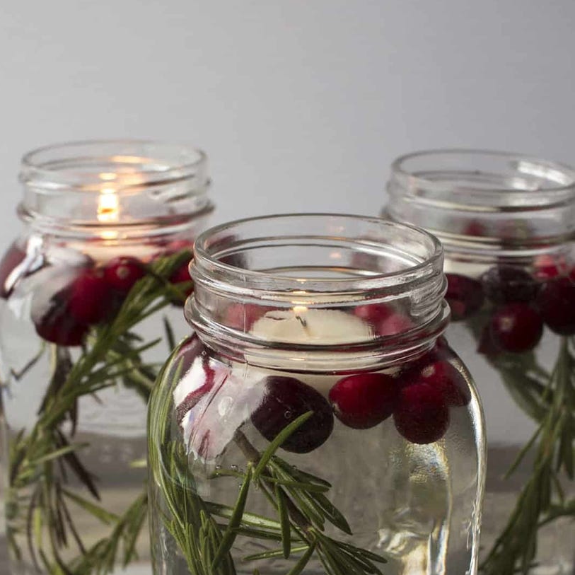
> So how long's the jar mouth near column 318, row 291 (inches)? Number only.
2.7
> So how long's the glass jar rim near column 315, row 233 (inches)? Number only.
2.8
> Determine the physical width of the dark red cranberry near column 290, row 409. I need it in inches. Number only.
0.7
